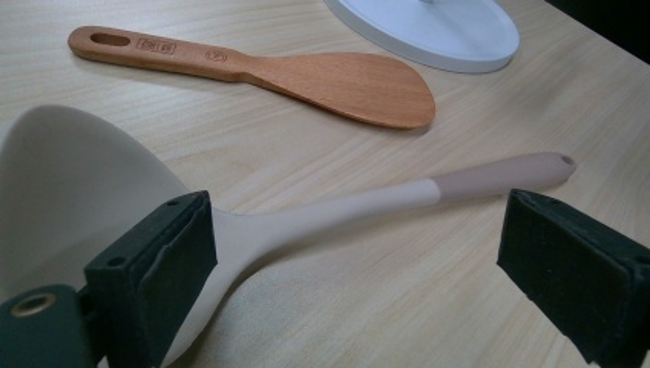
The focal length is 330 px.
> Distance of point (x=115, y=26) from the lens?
20.5 cm
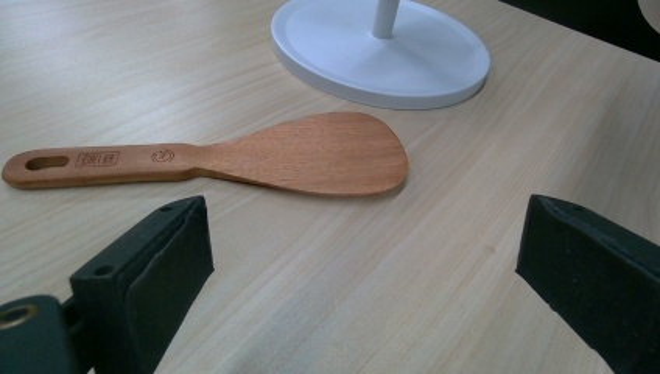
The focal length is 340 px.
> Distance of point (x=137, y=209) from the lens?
17.6 cm
